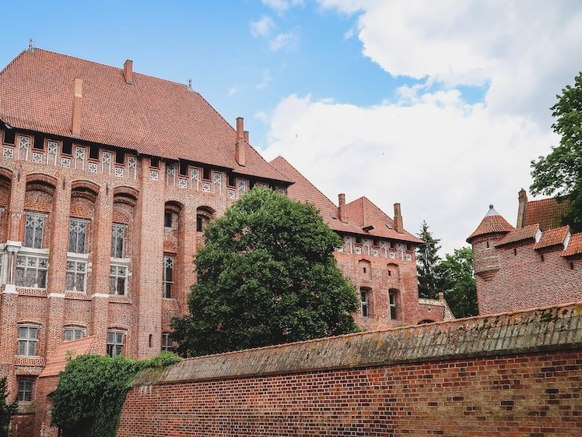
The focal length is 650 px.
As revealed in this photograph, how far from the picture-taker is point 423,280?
173 feet

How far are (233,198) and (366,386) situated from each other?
23360 millimetres

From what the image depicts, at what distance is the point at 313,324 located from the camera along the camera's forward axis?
927 inches

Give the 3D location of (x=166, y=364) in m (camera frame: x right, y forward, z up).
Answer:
(-3.01, 15.50, -3.53)

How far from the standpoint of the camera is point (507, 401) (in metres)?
7.93

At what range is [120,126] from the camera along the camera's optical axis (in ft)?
101

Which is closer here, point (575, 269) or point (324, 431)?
point (324, 431)

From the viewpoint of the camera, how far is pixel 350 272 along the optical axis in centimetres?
3757

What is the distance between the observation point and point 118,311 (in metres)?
28.2

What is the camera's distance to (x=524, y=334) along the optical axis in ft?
25.8

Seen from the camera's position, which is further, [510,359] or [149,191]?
[149,191]

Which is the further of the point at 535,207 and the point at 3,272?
the point at 535,207

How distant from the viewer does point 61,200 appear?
2735cm

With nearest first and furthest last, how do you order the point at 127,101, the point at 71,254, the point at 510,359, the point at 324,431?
the point at 510,359, the point at 324,431, the point at 71,254, the point at 127,101

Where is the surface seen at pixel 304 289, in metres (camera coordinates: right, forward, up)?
(0.50, 24.24, -2.65)

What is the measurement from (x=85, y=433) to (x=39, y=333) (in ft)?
30.2

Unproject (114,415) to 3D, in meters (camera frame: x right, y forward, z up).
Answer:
(-4.65, 16.79, -5.20)

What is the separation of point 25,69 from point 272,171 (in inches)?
529

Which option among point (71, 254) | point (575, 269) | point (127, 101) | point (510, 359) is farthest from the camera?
point (127, 101)

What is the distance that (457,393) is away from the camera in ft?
27.7

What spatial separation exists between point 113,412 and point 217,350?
25.5ft

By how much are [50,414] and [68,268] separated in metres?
8.98

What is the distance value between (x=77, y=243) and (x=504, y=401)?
23948 millimetres
